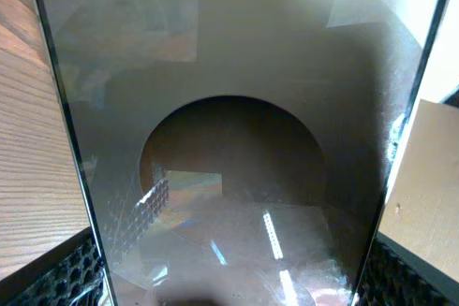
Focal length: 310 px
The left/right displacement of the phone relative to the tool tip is 0.002 m to the right.
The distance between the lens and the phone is 0.066 m.
